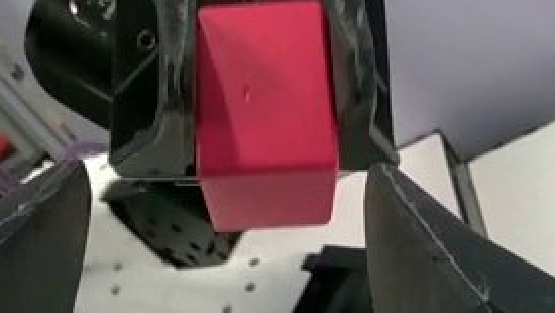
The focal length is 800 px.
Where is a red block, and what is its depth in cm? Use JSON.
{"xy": [265, 106], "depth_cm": 17.1}
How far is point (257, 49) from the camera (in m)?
0.177
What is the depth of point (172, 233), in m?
0.379
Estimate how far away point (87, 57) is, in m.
0.324
